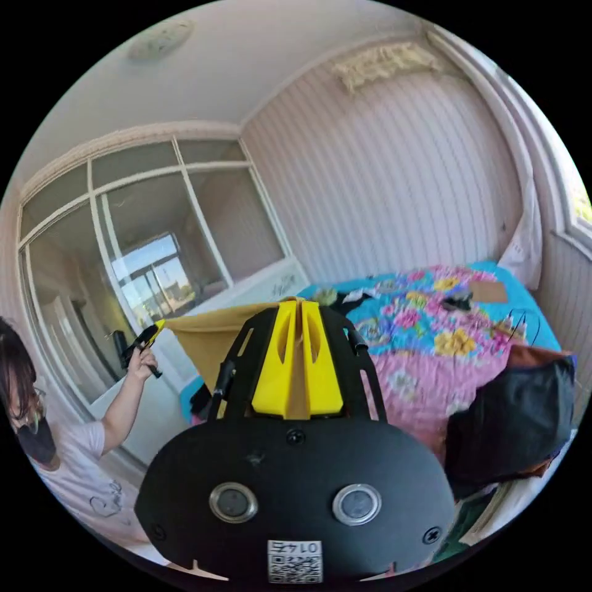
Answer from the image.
Q: does the spot at pixel (418, 425) sit closer to the lens than the spot at pixel (317, 272) does
Reply YES or NO.
A: YES
Q: Is the spot at pixel (206, 258) more distant from the camera than 100 centimeters? Reply YES or NO.
A: YES
Q: How much extra distance from the camera does the spot at pixel (245, 193) have compared with the spot at pixel (386, 343)?
A: 116 centimeters
Q: Estimate the distance that separates the spot at pixel (205, 250) and the spot at pixel (418, 425).
A: 228 centimeters
